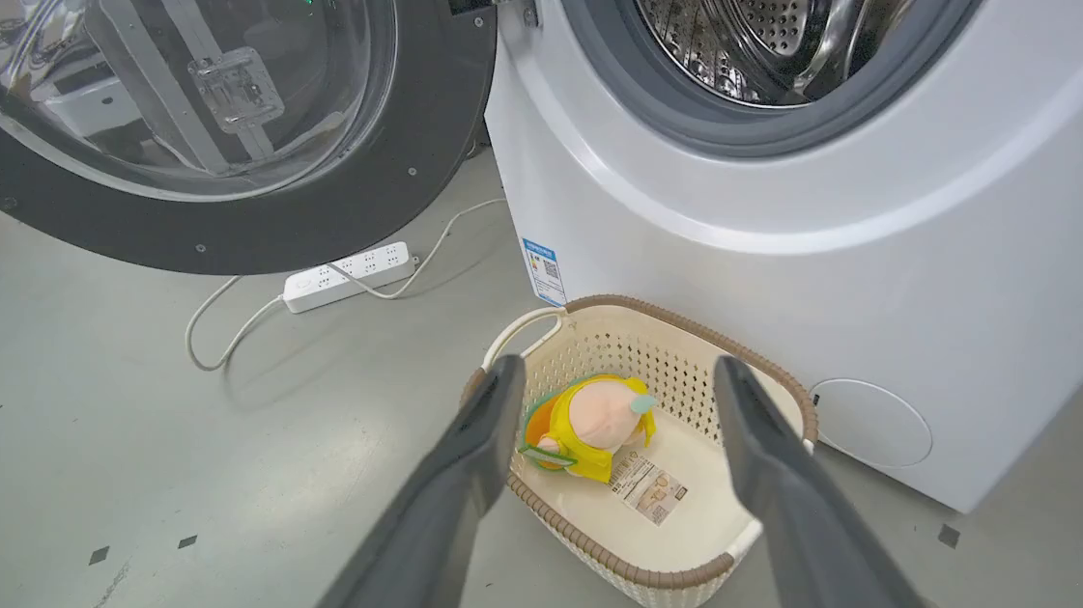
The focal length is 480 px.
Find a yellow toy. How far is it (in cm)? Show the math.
Position in the image: (596, 417)
Edge pixels: (578, 475), (603, 374)
Size in the image = sqrt((603 - 578)**2 + (475 - 374)**2) = 104 px
True size ~ 10.4 cm
Distance from the camera = focal length * true size / size in the image = 480 * 10.4 / 104 = 48.0 cm
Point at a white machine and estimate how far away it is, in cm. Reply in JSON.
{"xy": [901, 183], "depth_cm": 32.4}
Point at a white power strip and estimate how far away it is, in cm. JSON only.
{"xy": [382, 265], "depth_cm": 91.9}
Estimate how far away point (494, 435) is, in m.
0.091
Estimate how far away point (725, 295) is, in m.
0.478
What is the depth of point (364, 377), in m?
0.736
